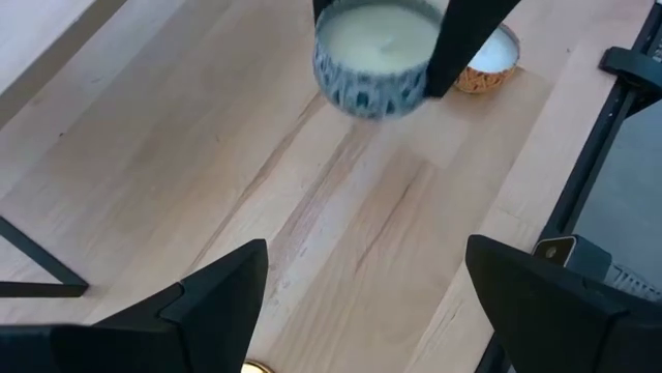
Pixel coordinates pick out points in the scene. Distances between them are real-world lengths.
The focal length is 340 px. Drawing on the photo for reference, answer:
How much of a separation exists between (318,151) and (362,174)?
0.150ft

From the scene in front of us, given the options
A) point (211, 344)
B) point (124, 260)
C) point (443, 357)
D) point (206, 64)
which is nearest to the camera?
point (211, 344)

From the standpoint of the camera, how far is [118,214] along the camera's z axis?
296 millimetres

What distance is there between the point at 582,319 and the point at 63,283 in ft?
1.157

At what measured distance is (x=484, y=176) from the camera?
0.953 ft

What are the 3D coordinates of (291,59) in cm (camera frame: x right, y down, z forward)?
(-4.3, -13.0, 33.4)

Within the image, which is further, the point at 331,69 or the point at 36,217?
the point at 36,217

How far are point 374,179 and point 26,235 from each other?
0.312 meters

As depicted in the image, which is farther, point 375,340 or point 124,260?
point 124,260

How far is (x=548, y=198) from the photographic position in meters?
0.282

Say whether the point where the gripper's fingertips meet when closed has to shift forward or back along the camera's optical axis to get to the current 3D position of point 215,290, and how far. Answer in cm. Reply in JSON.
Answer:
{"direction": "back", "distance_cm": 3.8}

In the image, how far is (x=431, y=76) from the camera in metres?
0.138

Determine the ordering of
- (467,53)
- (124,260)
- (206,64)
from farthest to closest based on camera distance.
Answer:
(206,64) > (124,260) > (467,53)

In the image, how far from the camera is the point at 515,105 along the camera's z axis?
30.9 centimetres

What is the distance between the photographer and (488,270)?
0.093 metres

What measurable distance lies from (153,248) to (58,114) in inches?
6.98

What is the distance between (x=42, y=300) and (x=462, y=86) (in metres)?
0.410

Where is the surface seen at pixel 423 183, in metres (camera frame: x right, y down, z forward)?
(0.078, -0.005, 0.291)

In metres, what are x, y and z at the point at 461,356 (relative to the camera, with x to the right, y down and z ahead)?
(0.096, 0.125, 0.250)

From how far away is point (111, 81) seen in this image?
0.337 m

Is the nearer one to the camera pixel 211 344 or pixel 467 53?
pixel 211 344

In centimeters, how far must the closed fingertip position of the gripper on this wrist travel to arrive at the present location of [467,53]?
8.7

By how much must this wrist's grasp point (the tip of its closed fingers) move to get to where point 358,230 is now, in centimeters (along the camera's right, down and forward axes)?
(1.0, 1.5, 17.2)

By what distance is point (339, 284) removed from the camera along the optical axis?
0.270 metres

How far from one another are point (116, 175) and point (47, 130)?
0.093m

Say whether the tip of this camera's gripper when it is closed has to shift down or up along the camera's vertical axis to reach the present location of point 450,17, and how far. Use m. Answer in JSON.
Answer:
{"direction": "up", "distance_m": 0.083}

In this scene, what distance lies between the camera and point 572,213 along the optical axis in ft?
0.911
